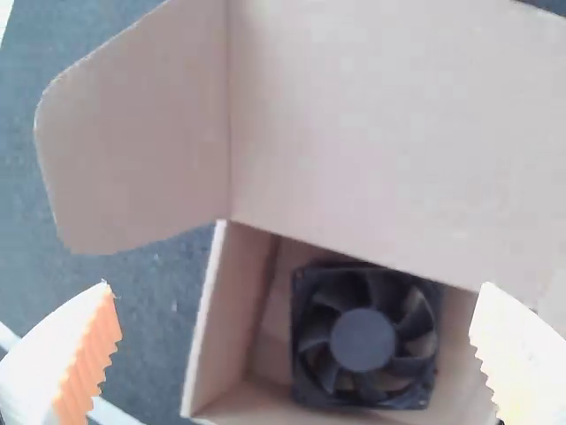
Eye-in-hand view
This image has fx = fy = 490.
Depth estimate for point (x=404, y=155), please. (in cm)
~19.7 centimetres.
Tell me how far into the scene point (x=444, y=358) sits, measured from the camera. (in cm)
~30.5 centimetres.
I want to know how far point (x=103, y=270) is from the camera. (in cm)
~38.6 centimetres.
